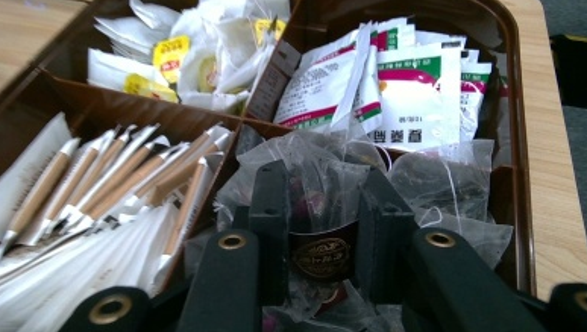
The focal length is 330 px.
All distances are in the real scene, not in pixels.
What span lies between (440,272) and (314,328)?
5.7 cm

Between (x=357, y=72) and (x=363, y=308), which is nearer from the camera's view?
(x=363, y=308)

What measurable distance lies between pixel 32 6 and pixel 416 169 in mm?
385

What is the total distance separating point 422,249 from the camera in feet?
0.22

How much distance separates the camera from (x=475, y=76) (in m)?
0.19

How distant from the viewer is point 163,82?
0.644 ft

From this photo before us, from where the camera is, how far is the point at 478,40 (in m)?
0.21

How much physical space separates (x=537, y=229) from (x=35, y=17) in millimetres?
438

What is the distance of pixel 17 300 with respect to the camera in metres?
0.13

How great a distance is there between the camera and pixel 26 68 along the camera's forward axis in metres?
0.18

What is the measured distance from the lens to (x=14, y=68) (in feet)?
0.89

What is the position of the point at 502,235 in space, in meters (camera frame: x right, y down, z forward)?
(0.073, 0.024, 0.116)

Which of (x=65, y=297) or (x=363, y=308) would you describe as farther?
(x=65, y=297)

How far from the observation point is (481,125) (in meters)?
0.18

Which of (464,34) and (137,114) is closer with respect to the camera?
(137,114)

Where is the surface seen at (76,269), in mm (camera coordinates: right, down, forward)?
(-90, 43, 135)

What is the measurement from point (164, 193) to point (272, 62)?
98 mm
